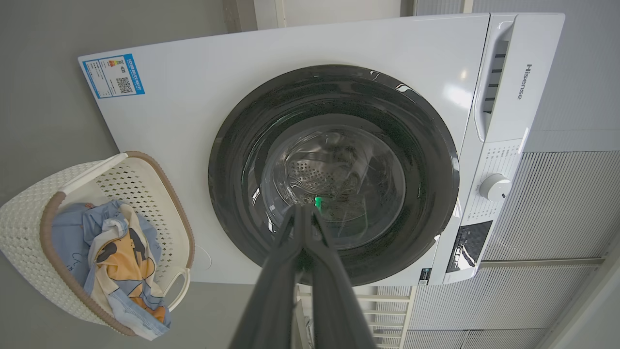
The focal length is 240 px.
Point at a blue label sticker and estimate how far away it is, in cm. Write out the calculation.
Pixel: (115, 80)
Endpoints: (110, 56), (116, 96)
Size in the image = √((116 − 110)² + (96 − 56)²) = 40 px
Actual size ≈ 6.6 cm
Distance = focal length × actual size ÷ size in the image = 240 × 6.6 ÷ 40 = 39.6 cm
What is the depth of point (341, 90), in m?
0.372
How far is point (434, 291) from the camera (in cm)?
184.6
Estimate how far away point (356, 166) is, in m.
0.501
